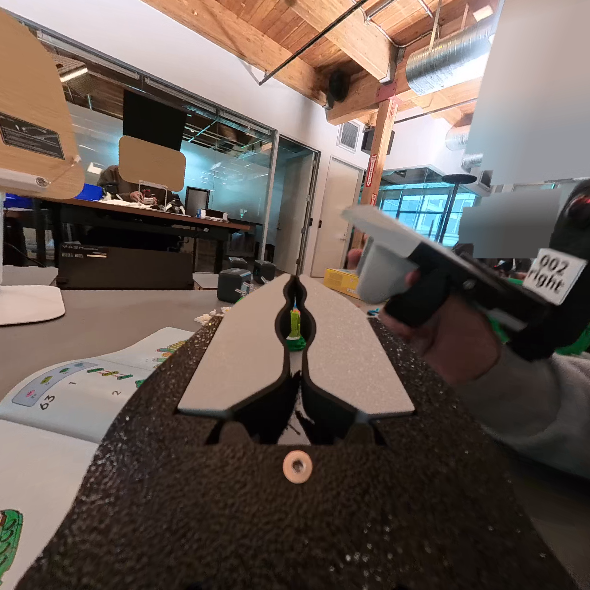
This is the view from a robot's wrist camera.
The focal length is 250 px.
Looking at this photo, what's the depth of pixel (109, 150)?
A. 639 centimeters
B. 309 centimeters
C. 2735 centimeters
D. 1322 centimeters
B.
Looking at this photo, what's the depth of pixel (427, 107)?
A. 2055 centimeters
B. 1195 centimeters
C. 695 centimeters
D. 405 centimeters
D.
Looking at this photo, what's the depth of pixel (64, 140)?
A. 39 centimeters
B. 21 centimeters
A.
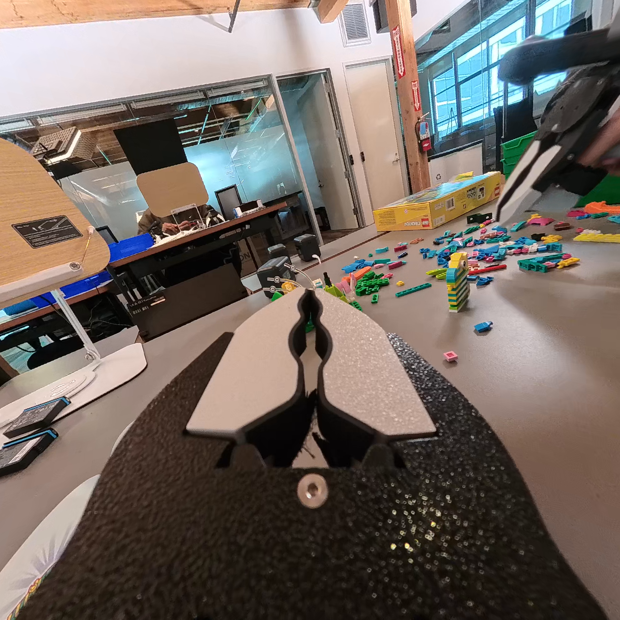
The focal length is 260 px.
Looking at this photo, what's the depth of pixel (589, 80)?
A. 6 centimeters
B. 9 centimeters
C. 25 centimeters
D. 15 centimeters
C.
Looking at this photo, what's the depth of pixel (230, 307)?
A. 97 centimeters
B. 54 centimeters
B.
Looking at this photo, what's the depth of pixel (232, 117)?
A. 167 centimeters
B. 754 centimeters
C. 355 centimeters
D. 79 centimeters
C.
